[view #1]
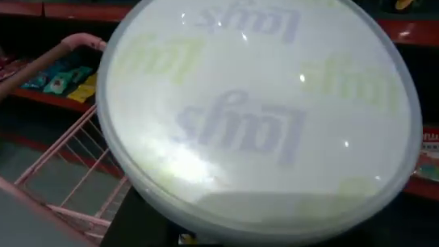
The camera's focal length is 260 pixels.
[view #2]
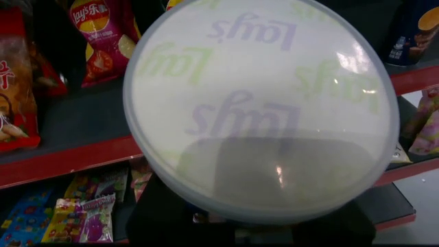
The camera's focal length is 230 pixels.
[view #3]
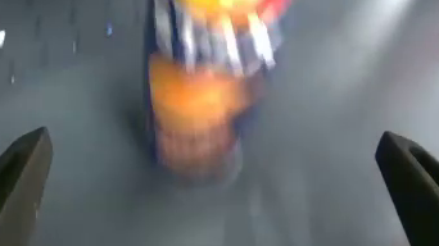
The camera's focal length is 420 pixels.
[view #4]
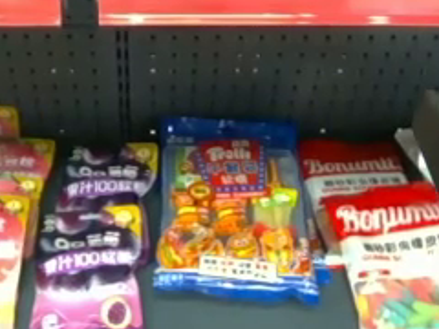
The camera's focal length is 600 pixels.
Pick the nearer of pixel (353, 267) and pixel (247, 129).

Looking at pixel (353, 267) and pixel (247, 129), what sits nearer the lens is pixel (353, 267).

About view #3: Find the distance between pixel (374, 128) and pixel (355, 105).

In the real scene, pixel (374, 128) and pixel (355, 105) are separated by 22 mm, point to point.

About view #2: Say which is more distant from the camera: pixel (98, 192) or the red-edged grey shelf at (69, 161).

Of the two, pixel (98, 192) and the red-edged grey shelf at (69, 161), the farther is pixel (98, 192).

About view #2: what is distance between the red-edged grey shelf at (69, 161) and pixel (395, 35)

Pixel (395, 35) lies at a distance from the red-edged grey shelf at (69, 161) of about 596 mm.

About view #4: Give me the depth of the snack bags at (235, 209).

By my estimate, the snack bags at (235, 209) are 645 mm from the camera.

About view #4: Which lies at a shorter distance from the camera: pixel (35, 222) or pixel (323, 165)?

Of pixel (323, 165) and pixel (35, 222), the one nearer the lens is pixel (35, 222).

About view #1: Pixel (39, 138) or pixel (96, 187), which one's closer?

Comparing how far pixel (96, 187) and pixel (39, 138) are from the camera, the nearer is pixel (96, 187).

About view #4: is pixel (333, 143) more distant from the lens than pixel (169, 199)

Yes

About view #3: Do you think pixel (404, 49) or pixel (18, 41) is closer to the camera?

Of pixel (404, 49) and pixel (18, 41), nearest the camera position is pixel (18, 41).

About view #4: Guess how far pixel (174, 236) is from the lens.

Pixel (174, 236) appears at a camera distance of 614 mm.

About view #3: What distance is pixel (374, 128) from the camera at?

From where the picture was taken, pixel (374, 128) is about 301 mm away.

